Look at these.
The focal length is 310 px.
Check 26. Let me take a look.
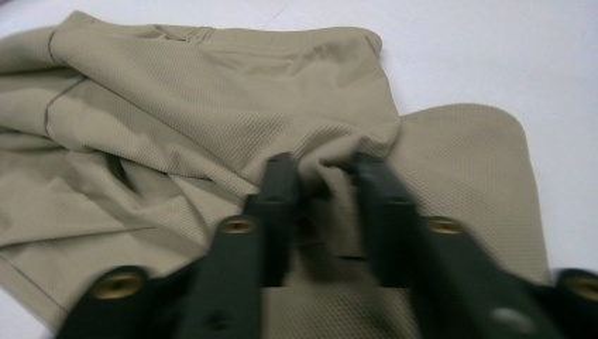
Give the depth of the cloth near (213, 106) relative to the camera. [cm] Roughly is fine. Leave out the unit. 15
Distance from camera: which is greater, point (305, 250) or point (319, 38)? point (319, 38)
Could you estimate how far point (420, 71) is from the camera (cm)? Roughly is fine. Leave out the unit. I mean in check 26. 19
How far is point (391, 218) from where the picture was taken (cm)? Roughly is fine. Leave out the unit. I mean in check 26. 7
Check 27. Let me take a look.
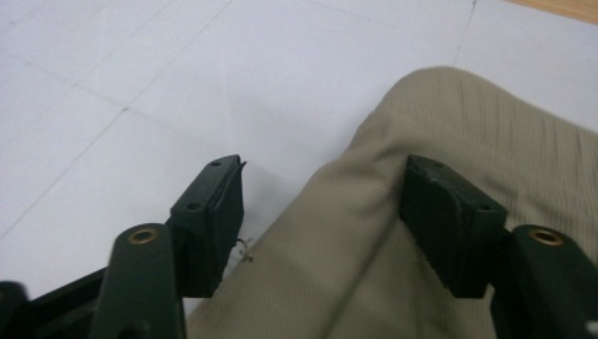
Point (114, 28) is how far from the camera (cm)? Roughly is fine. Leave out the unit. 15
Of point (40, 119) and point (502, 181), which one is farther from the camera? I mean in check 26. point (40, 119)
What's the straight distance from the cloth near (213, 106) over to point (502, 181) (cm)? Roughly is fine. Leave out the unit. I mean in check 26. 13
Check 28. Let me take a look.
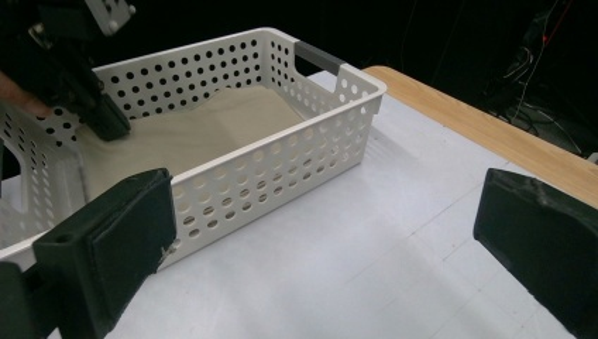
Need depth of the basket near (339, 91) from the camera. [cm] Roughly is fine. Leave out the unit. 31
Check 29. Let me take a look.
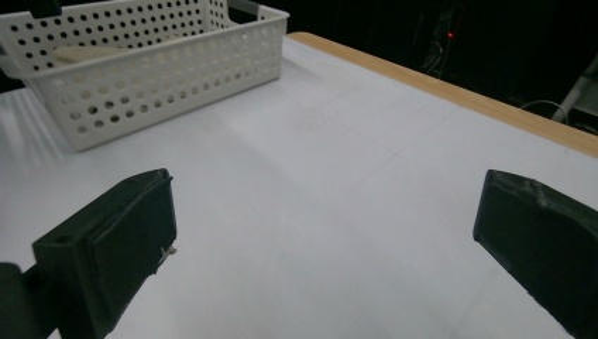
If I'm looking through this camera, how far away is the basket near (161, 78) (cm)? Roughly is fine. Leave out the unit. 32
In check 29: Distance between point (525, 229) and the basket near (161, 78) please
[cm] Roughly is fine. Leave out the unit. 33
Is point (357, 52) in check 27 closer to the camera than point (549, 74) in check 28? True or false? true
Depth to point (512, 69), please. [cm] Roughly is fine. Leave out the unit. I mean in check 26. 19
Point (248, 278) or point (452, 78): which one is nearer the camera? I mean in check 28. point (248, 278)
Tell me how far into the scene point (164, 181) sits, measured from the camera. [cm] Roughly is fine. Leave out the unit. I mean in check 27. 11
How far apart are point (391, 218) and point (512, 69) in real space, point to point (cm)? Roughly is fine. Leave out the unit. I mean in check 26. 17
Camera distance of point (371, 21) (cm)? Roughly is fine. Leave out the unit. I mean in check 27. 16
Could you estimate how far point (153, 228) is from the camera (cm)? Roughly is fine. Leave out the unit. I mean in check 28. 8
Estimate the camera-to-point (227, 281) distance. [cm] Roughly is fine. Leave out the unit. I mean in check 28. 22
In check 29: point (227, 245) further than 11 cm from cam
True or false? true
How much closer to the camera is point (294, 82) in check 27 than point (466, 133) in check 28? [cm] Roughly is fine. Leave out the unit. 25
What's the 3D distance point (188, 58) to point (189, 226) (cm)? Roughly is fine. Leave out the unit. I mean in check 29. 19
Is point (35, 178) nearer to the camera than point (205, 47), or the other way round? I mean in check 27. point (35, 178)
